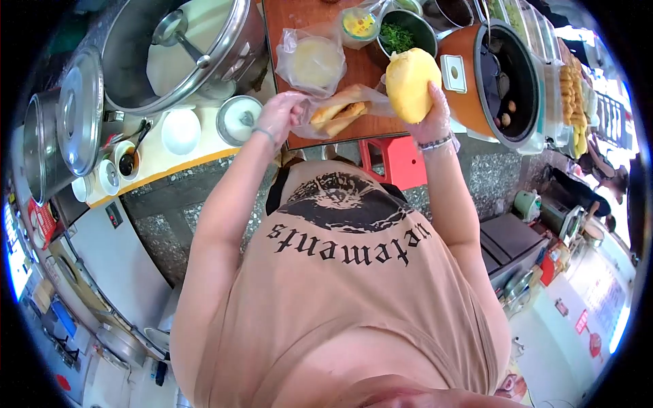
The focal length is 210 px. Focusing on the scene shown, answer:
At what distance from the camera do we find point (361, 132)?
583mm

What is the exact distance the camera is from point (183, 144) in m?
0.589

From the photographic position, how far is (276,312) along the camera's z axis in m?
0.167

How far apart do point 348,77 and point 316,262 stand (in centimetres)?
51.7

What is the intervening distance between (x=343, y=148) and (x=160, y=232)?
68.31 inches

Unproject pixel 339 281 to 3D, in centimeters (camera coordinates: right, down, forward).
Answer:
(1.3, 7.2, 19.4)

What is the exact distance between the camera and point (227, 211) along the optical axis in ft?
0.988

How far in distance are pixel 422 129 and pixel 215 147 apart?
0.722 m

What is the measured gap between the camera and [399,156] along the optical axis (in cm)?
93.0

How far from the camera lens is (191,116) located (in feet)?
1.763

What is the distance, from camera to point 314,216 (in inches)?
9.88

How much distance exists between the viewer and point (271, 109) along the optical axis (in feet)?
1.166

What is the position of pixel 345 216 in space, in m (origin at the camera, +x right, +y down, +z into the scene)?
(0.023, 0.011, 0.253)

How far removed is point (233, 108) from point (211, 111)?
13.6 centimetres

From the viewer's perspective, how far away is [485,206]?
1.798 metres

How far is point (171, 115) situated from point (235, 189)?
0.521 meters

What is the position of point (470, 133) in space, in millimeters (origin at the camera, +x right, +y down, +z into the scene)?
(477, -245, 539)

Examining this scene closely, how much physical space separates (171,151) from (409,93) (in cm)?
77.1
